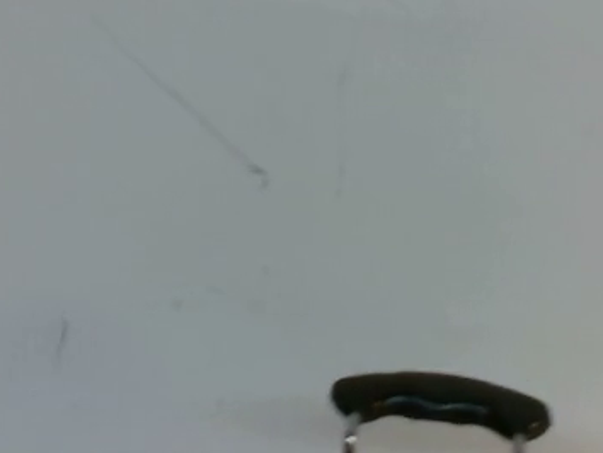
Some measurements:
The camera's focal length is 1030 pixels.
**Question:** Give me the depth of the spot at pixel column 317, row 424.
**Answer:** 531 millimetres

**Question:** Which one's further back, the spot at pixel column 87, row 285 or the spot at pixel column 232, row 21?
**Answer:** The spot at pixel column 87, row 285

**Question:** Depth reading at the spot at pixel column 41, row 183?
**Answer:** 504 millimetres

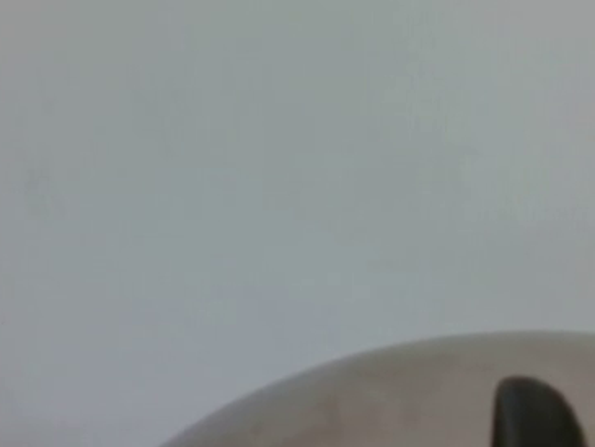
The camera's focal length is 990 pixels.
**Question:** Give me the depth of the spot at pixel column 372, row 216.
**Answer:** 510 millimetres

**Question:** Depth reading at the spot at pixel column 579, row 256?
**Answer:** 484 millimetres

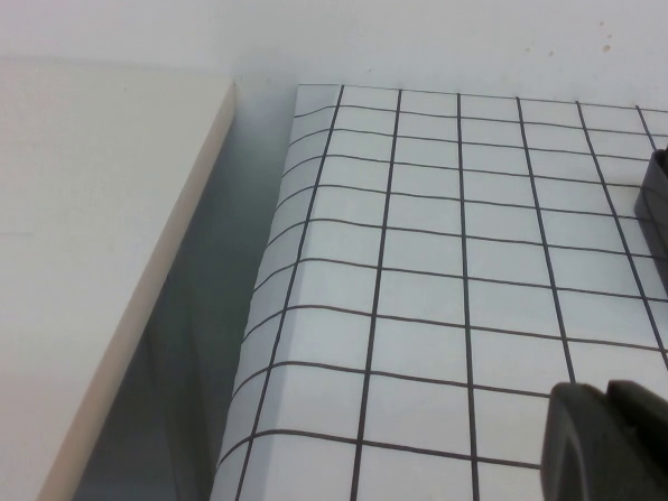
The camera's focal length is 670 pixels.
**Question:** Give me the depth of the spot at pixel column 15, row 350.
**Answer:** 314 millimetres

**Question:** Depth reading at the spot at pixel column 276, row 128?
**Answer:** 588 millimetres

